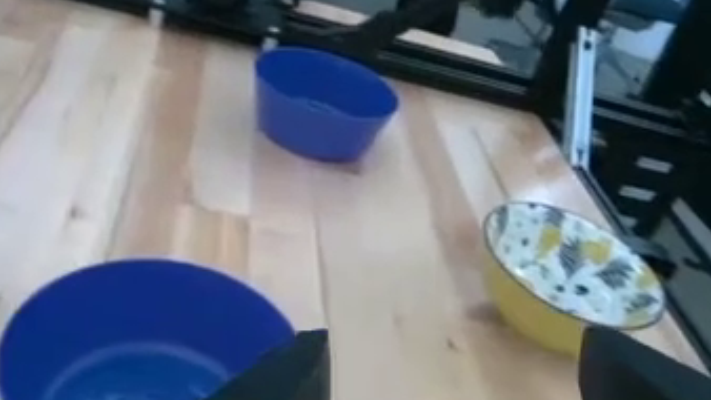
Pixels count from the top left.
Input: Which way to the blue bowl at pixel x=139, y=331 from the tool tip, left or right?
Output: Left.
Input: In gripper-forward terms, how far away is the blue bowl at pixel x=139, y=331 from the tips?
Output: 19.5cm.
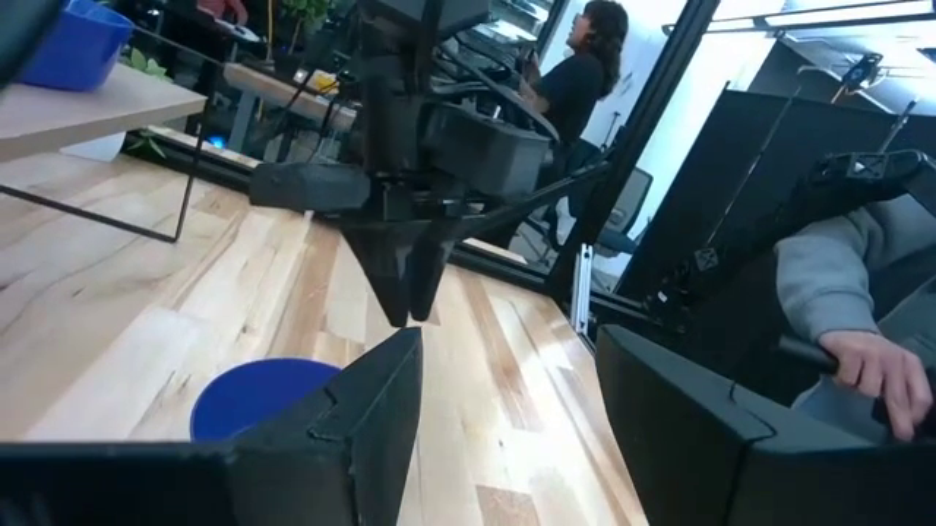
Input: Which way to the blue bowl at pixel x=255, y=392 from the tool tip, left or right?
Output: Left.
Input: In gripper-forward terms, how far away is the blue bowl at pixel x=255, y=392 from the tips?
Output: 15.6cm.
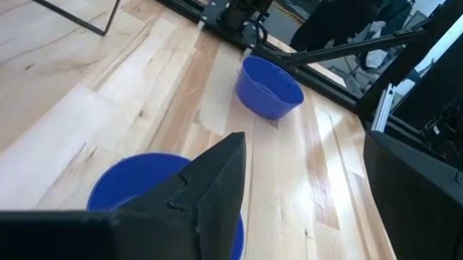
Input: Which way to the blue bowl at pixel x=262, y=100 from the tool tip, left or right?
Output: Left.
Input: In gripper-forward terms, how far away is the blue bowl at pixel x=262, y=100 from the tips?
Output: 38.1cm.
